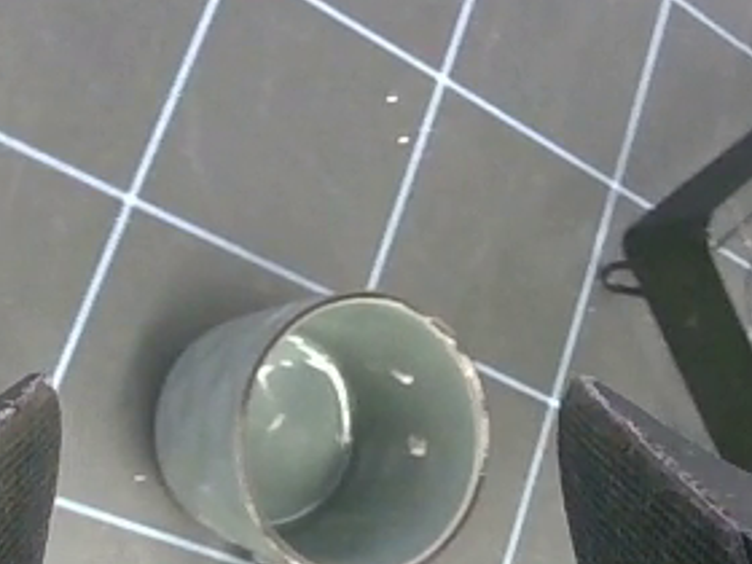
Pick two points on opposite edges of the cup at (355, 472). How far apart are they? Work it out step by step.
True size ≈ 9.8 cm
Endpoints: (240, 319), (423, 562)
Size in pixels = √((423 − 240)² + (562 − 319)²) = 304 px
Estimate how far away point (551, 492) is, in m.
0.463
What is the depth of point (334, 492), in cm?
41.1
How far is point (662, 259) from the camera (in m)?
0.446
